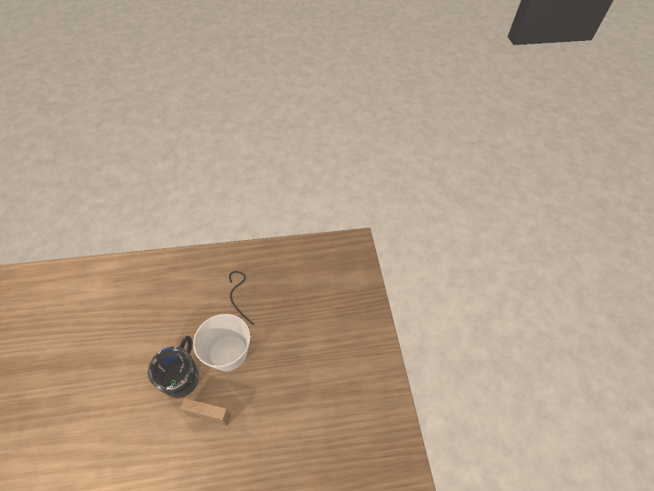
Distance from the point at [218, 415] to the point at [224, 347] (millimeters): 162
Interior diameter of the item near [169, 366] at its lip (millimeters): 76
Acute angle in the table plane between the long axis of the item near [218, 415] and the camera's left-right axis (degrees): 13
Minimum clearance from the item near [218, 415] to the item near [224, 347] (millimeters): 67
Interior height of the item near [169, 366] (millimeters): 74
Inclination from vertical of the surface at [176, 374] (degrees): 90
